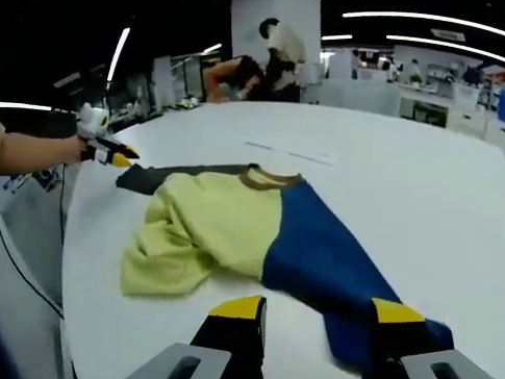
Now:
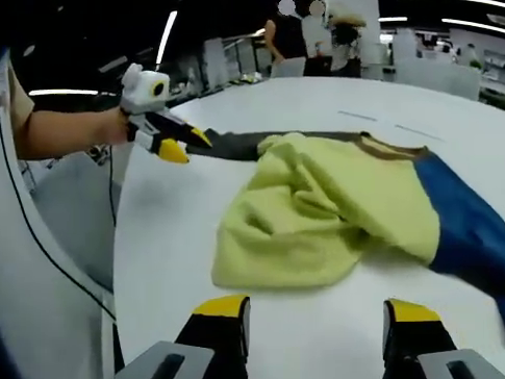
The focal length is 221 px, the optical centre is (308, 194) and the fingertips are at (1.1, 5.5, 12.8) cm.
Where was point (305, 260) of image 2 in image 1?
[170, 275]
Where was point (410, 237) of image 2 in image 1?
[239, 260]
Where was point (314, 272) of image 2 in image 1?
[177, 284]
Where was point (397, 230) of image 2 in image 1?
[228, 254]
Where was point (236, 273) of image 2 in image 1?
[130, 283]
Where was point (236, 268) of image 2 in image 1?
[129, 279]
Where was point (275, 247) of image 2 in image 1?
[151, 265]
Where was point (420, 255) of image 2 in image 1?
[249, 273]
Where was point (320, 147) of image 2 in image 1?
[191, 187]
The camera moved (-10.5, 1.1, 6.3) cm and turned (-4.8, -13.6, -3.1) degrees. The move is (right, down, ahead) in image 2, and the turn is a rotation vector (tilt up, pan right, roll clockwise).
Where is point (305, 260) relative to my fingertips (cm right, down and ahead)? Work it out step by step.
Same point in image 1: (170, 275)
Lens distortion: too large to triangulate
Depth by eye ≈ 17.5 cm
Right of the camera ≈ -0.3 cm
Down from the camera ≈ 5.4 cm
Offset = (right, down, depth) − fingertips = (-0.3, 5.4, 17.5) − (1.1, 5.5, 12.8) = (-1.4, -0.1, 4.7) cm
Between the fingers? no
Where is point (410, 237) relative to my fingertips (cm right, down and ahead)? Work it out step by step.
Same point in image 1: (239, 260)
Lens distortion: too large to triangulate
Depth by eye ≈ 16.2 cm
Right of the camera ≈ 8.2 cm
Down from the camera ≈ 3.5 cm
Offset = (right, down, depth) − fingertips = (8.2, 3.5, 16.2) − (1.1, 5.5, 12.8) = (7.1, -2.0, 3.4) cm
Between the fingers? no
